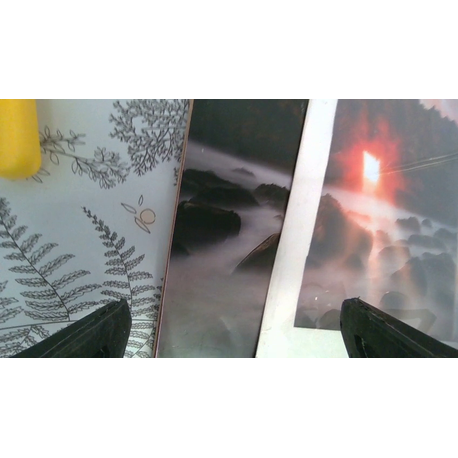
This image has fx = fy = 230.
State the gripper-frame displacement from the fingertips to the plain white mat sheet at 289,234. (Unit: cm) 3.5 right, then 0.5 up, then 6.2 forward
